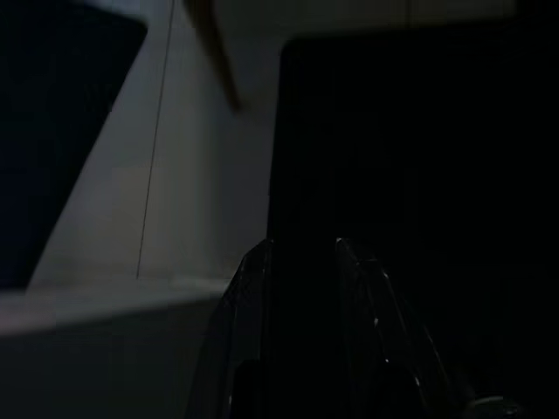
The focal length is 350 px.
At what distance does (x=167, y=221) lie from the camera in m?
0.798

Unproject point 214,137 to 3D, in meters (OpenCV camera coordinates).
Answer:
(-0.149, -0.164, 0.795)

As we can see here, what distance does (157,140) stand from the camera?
2.692ft

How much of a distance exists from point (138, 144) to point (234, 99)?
26.0 centimetres

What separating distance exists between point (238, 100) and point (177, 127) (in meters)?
0.156

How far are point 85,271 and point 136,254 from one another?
0.152 meters

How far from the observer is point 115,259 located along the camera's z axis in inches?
32.37

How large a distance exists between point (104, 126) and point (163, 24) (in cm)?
29.2

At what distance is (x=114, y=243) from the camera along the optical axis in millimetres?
829

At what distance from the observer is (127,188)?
0.830 m

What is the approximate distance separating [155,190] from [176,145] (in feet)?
0.381

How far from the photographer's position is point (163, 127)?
82.1 centimetres

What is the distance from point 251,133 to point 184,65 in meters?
0.248

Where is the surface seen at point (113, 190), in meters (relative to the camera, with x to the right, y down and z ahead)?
(-0.402, -0.045, 0.840)

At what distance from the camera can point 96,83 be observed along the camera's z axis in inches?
34.64

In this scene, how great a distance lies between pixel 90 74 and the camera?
0.888m

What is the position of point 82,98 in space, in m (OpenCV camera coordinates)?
(-0.508, -0.286, 0.888)

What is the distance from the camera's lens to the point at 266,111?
777 mm
